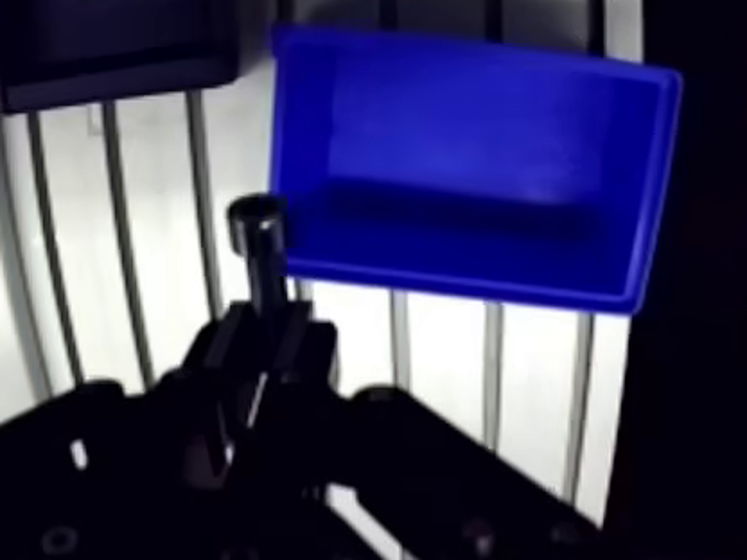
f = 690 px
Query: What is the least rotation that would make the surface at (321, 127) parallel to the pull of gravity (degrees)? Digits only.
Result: 33
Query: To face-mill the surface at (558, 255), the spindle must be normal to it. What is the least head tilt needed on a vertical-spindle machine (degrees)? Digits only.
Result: 86
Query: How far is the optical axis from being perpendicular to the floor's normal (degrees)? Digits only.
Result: 69
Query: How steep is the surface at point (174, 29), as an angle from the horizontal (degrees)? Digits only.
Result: 2
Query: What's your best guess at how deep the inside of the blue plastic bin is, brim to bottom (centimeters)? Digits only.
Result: 7.3
